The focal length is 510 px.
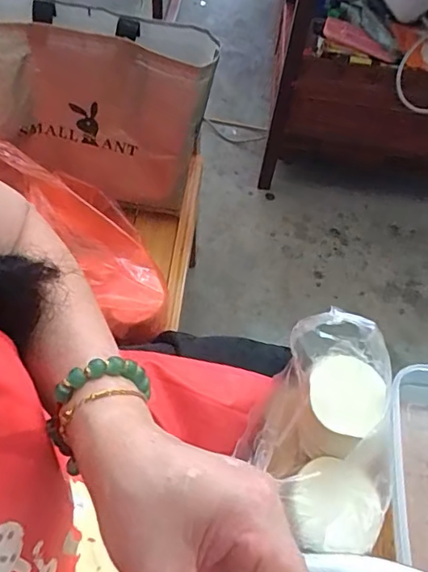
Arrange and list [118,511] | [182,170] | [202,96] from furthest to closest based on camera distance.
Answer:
[182,170] > [202,96] > [118,511]

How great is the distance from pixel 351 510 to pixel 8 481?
28.1 centimetres

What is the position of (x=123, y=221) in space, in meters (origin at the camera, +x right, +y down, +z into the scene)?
(-0.137, -0.101, 0.767)

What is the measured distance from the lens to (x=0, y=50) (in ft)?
2.067

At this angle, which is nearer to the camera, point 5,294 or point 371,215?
point 5,294

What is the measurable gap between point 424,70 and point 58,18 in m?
0.786

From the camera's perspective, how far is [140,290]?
25.43 inches

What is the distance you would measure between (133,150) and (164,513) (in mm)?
600

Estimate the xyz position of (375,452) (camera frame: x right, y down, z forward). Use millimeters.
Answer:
(146, 147, 475)

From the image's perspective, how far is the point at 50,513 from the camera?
0.995 ft

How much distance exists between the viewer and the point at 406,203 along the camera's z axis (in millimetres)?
1392

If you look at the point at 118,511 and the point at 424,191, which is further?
the point at 424,191

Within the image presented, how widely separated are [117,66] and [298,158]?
0.725 meters

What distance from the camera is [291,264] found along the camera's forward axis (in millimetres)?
1269

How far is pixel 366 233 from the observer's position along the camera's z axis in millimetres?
1348

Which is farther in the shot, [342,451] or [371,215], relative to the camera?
[371,215]

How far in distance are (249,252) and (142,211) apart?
513 mm

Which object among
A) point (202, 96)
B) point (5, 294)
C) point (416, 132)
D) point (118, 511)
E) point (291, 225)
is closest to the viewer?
point (118, 511)

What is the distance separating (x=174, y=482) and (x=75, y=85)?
62.1 centimetres

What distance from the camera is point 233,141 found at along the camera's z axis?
153.3 centimetres

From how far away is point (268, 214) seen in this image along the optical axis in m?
1.355

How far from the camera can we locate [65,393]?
27.6 centimetres

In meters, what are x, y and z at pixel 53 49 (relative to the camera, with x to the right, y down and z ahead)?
(-0.221, -0.326, 0.667)
